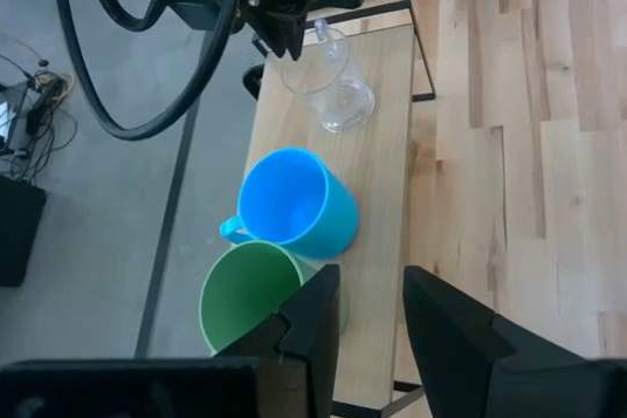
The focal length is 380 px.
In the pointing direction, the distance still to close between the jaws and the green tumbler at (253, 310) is 17.4 cm.
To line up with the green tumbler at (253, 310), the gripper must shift left.
